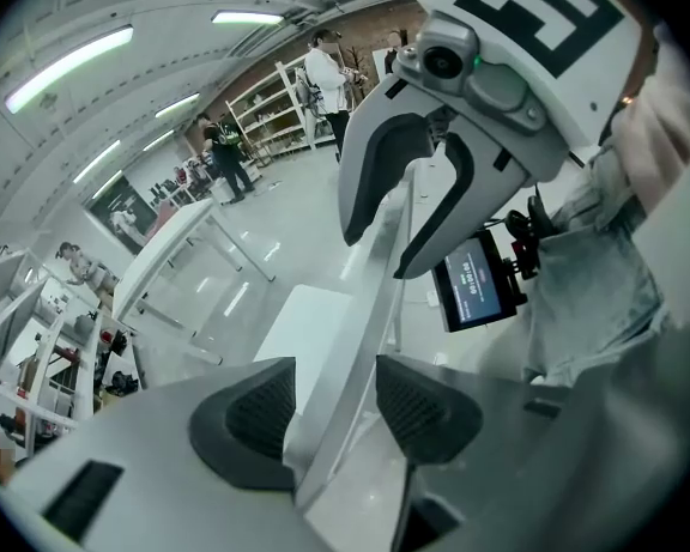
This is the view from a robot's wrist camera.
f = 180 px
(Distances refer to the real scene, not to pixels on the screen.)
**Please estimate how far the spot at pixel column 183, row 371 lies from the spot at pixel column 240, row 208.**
about 2.485 m

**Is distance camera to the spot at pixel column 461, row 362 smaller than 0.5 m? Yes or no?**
no

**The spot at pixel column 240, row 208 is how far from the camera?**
about 2.598 m

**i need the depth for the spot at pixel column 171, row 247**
about 0.697 m

